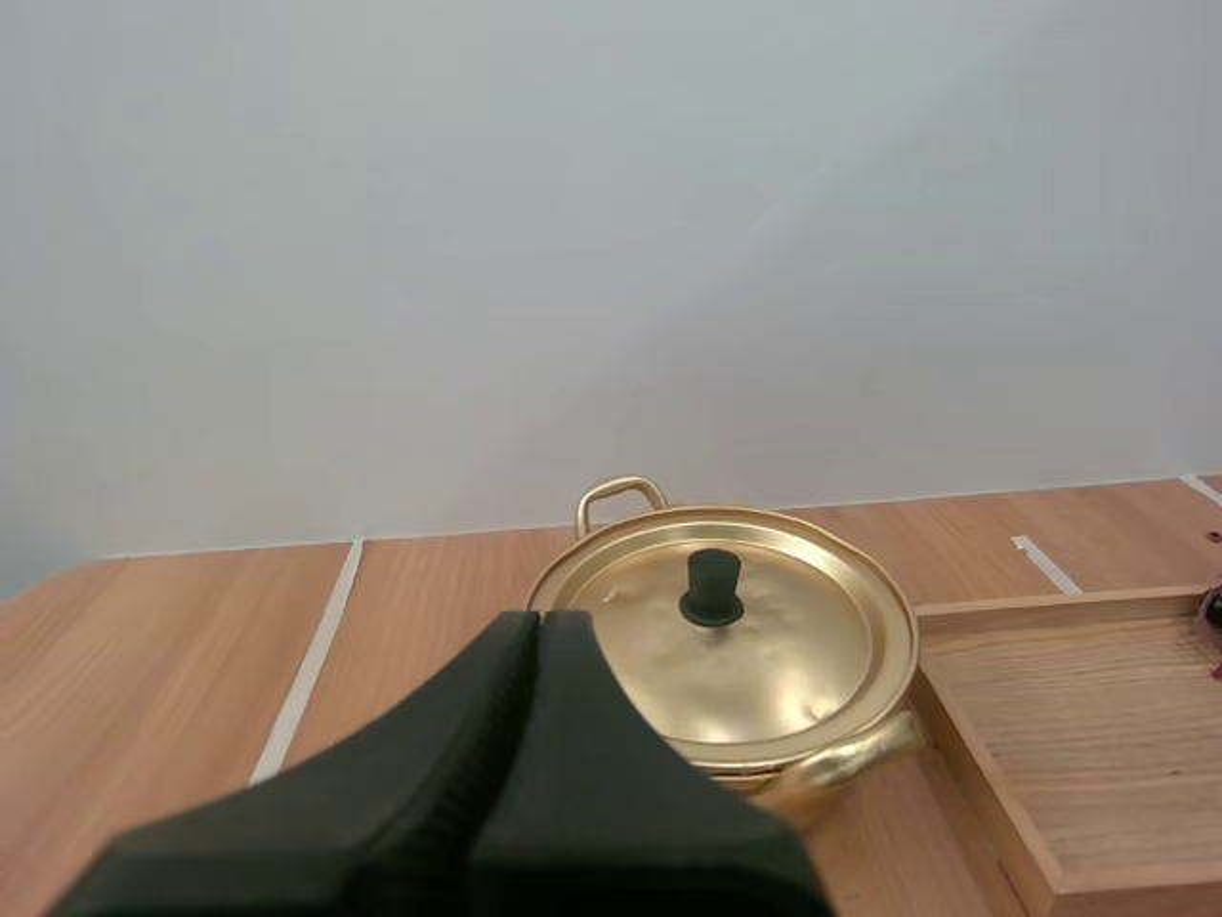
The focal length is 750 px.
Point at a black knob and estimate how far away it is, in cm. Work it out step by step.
Pixel: (711, 602)
Opposite edges: (712, 549), (712, 625)
Size in pixels = 625 − 549 = 76 px
Real size ≈ 3.2 cm
Distance = focal length × real size ÷ size in pixels = 750 × 3.2 ÷ 76 = 31.6 cm
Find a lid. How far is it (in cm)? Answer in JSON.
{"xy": [757, 639], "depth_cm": 30.4}
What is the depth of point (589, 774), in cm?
6.7
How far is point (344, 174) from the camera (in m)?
0.415
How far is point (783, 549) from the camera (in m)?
0.375
